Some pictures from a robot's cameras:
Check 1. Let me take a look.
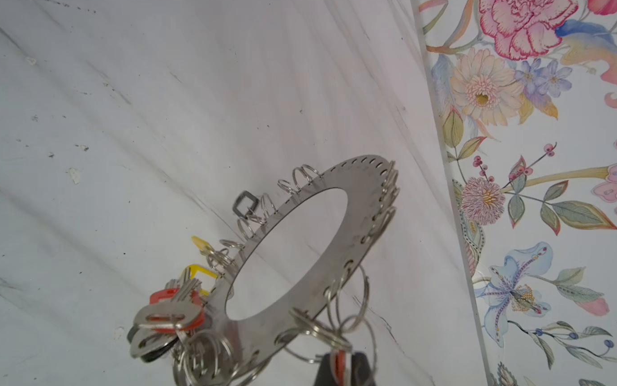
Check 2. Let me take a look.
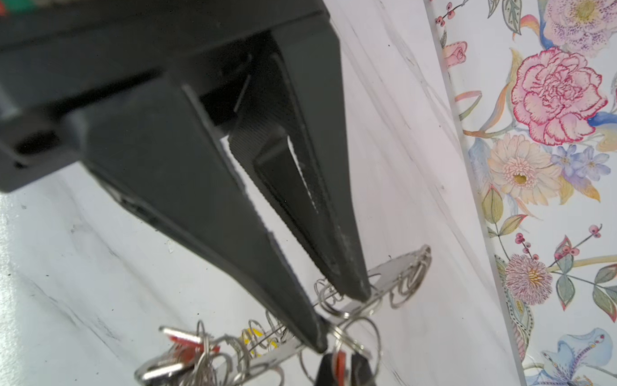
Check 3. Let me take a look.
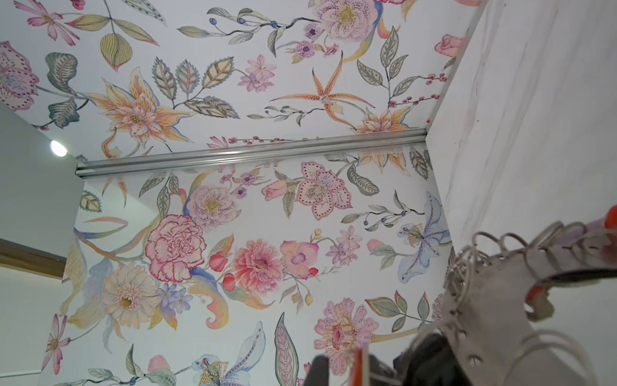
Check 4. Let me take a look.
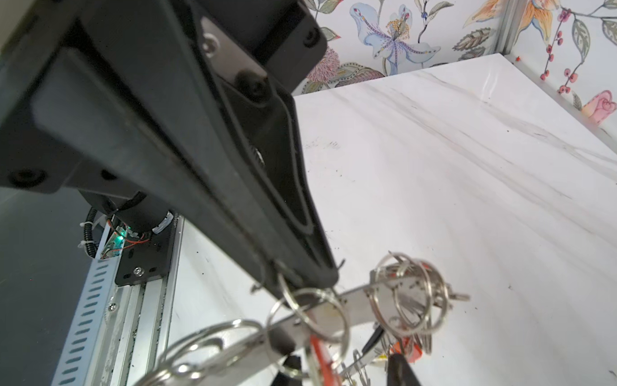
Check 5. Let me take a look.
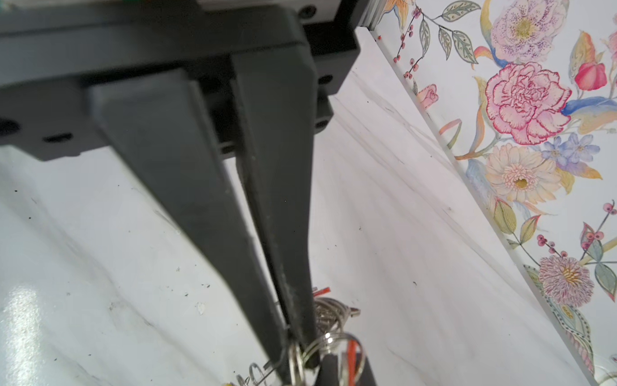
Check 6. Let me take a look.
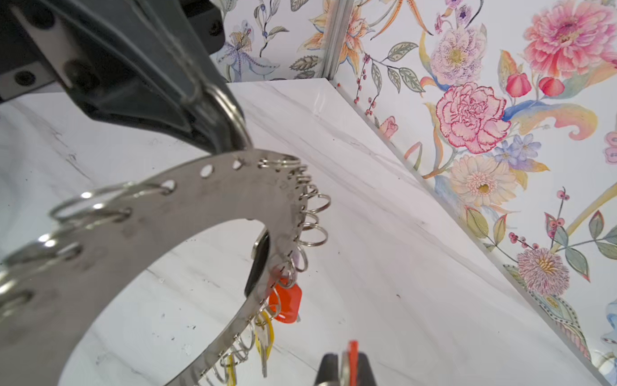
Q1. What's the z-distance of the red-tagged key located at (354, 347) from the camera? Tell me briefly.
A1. Depth: 3.4 inches.

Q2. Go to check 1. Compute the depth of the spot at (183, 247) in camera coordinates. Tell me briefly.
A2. Approximately 12.9 inches.

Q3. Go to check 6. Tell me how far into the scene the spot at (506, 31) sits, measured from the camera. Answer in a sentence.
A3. I'd say 19.8 inches.

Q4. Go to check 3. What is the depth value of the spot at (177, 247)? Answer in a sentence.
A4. The camera is 31.4 inches from the spot at (177, 247).

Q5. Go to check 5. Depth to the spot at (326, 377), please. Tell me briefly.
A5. 3.2 inches, roughly.

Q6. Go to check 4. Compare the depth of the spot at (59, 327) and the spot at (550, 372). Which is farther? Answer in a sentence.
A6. The spot at (59, 327) is further.

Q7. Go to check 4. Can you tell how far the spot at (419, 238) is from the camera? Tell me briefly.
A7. Around 15.9 inches.

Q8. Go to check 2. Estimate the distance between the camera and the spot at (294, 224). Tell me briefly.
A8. Roughly 4.5 inches.

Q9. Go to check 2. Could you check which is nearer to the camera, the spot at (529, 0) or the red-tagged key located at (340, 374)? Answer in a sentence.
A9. The red-tagged key located at (340, 374) is closer to the camera.

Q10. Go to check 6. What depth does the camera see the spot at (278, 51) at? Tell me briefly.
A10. About 32.7 inches from the camera.

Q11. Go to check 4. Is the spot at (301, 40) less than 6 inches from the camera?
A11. Yes.

